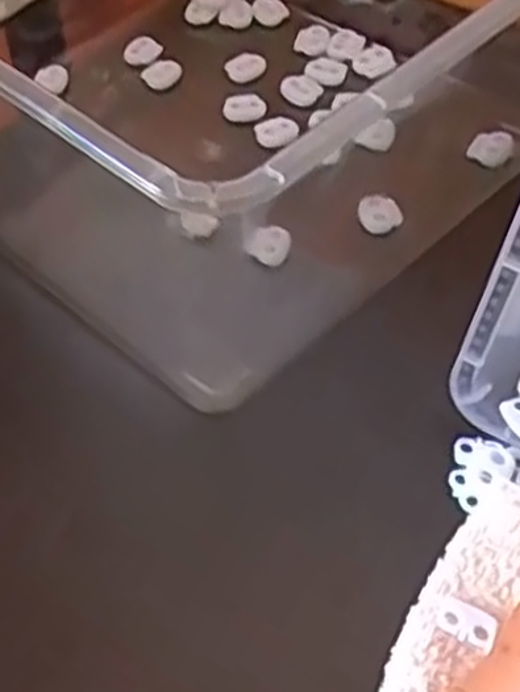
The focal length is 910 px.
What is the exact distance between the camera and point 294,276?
0.43 metres

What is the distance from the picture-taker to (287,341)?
1.321 feet

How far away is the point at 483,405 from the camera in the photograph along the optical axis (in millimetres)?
373

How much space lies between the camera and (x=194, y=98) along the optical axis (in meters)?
0.52

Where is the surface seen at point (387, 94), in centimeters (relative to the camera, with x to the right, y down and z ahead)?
(3.6, -7.4, 28.2)

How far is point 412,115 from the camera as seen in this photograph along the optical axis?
0.49m

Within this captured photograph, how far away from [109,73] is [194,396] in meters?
0.24

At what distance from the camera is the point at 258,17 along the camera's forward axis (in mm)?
563

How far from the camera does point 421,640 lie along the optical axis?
0.31 meters

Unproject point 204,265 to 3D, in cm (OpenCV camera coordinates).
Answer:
(-2.7, -3.8, 43.2)

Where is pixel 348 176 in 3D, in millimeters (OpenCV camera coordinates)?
(42, -85, 474)

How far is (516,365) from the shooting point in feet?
1.25

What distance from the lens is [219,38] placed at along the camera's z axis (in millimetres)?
554
